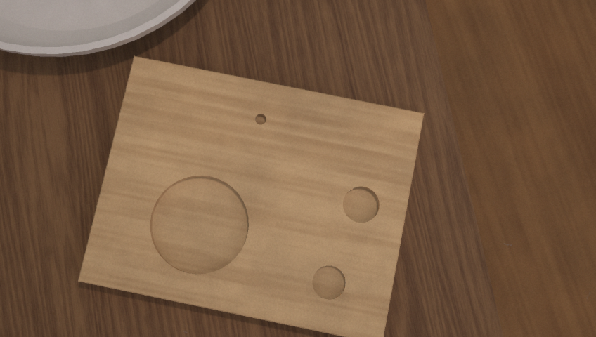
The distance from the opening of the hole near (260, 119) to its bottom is 0.4 cm.
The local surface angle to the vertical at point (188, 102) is 90 degrees.
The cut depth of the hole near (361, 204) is 0.4 cm.
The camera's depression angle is 82 degrees.
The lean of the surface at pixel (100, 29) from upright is 63 degrees.
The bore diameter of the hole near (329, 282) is 1.6 cm.
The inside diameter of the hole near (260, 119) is 0.6 cm.
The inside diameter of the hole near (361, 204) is 1.8 cm.
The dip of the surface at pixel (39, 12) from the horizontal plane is 0 degrees.
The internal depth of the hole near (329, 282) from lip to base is 0.3 cm.
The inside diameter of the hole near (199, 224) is 4.9 cm.
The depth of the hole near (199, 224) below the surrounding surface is 0.4 cm.
